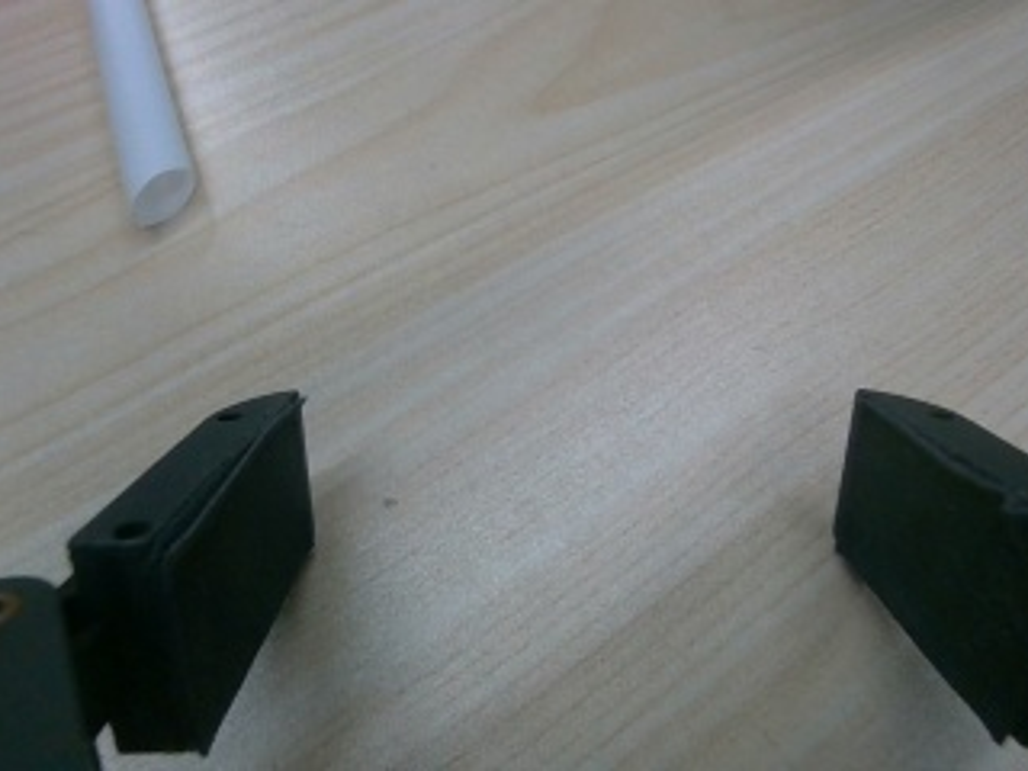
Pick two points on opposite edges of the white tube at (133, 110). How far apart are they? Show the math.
Real size ≈ 1.1 cm
Opposite edges: (111, 115), (171, 103)
Size in the image = √((171 - 111)² + (115 - 103)²) = 61 px
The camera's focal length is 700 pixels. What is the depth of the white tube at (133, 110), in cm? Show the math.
Distance from the camera = focal length · real size / size in the image = 700 · 1.1 / 61 = 12.6 cm
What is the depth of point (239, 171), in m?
0.137
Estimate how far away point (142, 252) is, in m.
0.127
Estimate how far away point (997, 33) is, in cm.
16.4
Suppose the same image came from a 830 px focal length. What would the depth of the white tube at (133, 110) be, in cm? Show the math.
Distance from the camera = focal length · real size / size in the image = 830 · 1.1 / 61 = 15.0 cm
